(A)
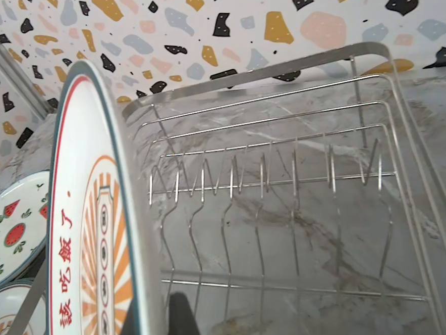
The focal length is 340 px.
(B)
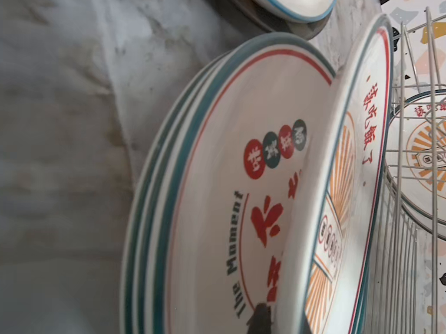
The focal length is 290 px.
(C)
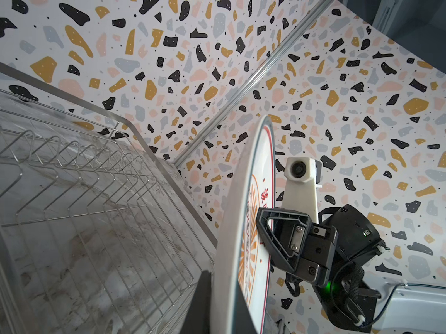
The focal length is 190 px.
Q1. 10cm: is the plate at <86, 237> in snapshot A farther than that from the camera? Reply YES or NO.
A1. YES.

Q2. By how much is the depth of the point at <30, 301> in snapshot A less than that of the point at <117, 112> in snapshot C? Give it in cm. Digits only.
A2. 29.0

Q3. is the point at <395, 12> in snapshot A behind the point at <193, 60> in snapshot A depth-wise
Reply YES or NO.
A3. NO.

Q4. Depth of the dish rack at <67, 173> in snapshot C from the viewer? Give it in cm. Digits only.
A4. 35.6

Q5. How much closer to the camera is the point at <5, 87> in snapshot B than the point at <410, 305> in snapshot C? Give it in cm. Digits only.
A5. 17.6

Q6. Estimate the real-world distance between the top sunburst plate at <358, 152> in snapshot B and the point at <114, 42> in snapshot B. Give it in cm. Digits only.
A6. 13.8

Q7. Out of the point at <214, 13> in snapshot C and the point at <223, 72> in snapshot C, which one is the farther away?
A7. point at <223, 72> in snapshot C

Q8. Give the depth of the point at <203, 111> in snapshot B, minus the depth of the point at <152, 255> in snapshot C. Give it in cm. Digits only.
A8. -28.0

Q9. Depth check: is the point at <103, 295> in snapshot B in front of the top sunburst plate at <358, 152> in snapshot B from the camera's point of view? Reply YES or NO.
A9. YES.

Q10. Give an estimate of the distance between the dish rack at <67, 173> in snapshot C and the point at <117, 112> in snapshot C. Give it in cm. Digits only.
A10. 28.5

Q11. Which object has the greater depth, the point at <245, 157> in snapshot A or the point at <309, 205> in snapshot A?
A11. point at <245, 157> in snapshot A

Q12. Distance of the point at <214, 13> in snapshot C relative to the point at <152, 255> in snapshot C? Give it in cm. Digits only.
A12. 64.1

